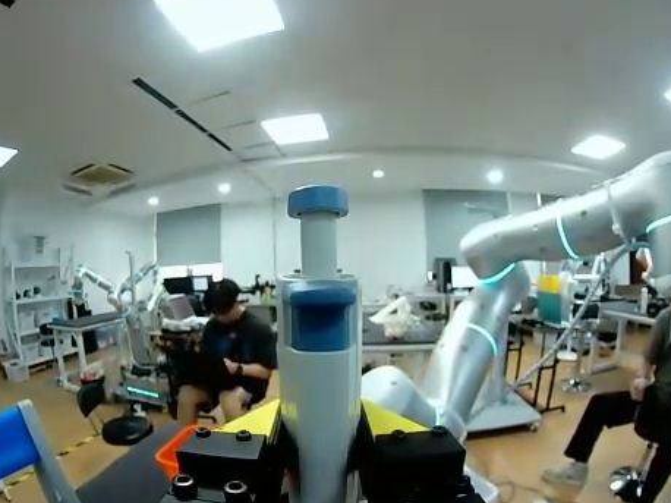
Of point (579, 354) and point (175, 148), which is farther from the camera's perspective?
point (175, 148)

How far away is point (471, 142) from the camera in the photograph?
11.087 ft

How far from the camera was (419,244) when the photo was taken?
5237mm

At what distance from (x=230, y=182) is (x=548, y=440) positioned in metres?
4.756

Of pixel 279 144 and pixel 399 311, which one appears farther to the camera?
pixel 279 144

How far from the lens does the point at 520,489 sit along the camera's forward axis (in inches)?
41.63

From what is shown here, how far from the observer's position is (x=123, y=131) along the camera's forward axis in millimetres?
2365

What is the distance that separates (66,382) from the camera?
217.6cm

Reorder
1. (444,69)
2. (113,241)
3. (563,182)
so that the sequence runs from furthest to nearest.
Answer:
(113,241), (563,182), (444,69)

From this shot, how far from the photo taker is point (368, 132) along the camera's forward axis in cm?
324.9

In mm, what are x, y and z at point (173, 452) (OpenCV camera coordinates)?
(-309, 378, 444)

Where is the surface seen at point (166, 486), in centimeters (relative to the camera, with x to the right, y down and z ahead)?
(-32.6, 44.6, 40.7)

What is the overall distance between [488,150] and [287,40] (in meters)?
2.931

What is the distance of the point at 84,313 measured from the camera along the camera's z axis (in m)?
3.708

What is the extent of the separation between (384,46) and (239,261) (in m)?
4.275

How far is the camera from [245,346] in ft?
5.463

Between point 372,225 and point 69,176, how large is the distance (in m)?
4.767

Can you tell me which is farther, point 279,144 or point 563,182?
point 563,182

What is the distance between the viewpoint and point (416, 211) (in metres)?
5.262

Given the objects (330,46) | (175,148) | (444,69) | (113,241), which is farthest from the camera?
(113,241)

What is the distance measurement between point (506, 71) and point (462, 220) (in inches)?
141.44

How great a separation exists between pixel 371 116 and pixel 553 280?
125.64 inches

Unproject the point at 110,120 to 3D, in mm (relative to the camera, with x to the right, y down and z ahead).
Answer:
(-2001, -1269, 2110)
